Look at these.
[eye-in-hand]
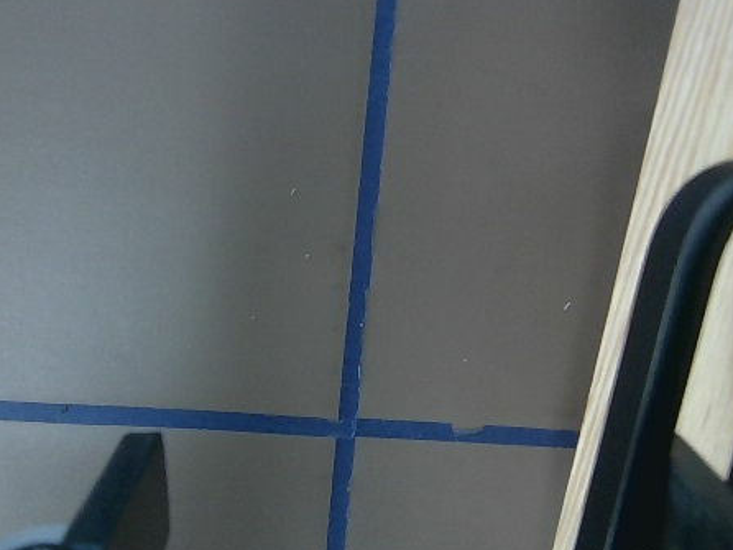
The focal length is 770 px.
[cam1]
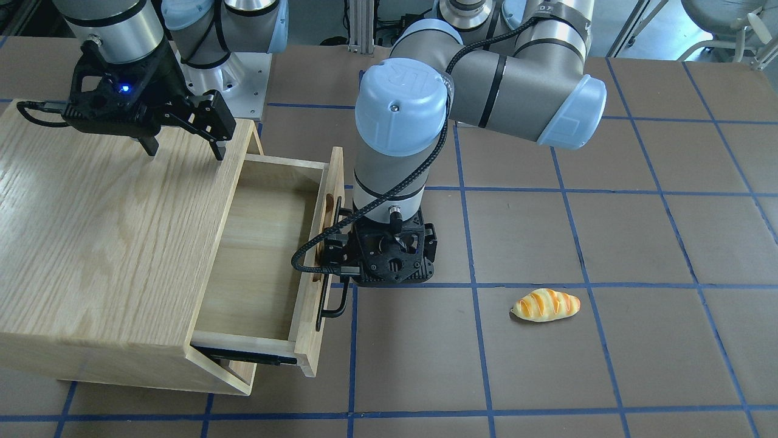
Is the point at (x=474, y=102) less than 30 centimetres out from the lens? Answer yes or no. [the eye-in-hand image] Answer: No.
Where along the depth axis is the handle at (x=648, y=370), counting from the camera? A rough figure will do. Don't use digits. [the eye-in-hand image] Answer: Thirteen centimetres.
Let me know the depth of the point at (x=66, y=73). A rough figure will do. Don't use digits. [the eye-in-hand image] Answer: Thirty-five centimetres.
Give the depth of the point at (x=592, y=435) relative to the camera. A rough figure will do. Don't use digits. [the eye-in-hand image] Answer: Thirty-one centimetres.
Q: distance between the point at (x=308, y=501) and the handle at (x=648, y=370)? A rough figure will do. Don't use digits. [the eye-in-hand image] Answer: Thirty centimetres.
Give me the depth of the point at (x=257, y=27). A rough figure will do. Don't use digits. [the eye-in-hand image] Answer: Thirty-five centimetres.
